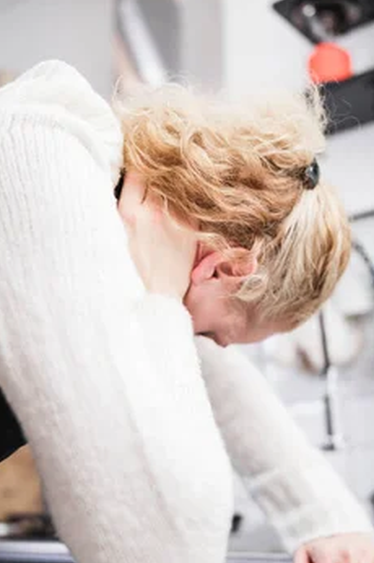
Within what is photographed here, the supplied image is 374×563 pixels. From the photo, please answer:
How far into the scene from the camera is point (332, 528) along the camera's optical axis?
89cm

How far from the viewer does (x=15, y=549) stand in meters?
1.15

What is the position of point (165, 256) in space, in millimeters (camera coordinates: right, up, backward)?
(-19, 22, -707)

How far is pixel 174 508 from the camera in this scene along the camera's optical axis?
547 millimetres

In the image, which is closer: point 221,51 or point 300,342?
point 300,342

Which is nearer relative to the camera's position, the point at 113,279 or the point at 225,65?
the point at 113,279

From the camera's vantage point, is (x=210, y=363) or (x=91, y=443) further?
(x=210, y=363)

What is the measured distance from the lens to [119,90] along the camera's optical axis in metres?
0.96

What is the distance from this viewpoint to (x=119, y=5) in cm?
223

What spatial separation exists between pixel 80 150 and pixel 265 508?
0.54 m

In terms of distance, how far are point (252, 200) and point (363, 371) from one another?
1021 millimetres

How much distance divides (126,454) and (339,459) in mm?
1156

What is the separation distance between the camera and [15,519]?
5.47 ft

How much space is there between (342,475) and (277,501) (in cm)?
72

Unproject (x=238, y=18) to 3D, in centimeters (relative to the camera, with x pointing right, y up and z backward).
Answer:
(14, 68, -216)

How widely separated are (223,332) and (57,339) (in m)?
0.31

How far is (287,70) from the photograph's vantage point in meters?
2.02

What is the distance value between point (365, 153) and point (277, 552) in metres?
1.01

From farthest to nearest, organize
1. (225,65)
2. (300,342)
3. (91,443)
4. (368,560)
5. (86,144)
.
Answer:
(225,65), (300,342), (368,560), (86,144), (91,443)

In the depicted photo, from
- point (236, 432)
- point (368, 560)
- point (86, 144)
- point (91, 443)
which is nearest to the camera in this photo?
point (91, 443)

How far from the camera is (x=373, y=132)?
71.3 inches

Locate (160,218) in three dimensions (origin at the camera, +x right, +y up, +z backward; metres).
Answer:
(-0.02, 0.05, -0.72)

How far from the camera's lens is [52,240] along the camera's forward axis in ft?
1.81
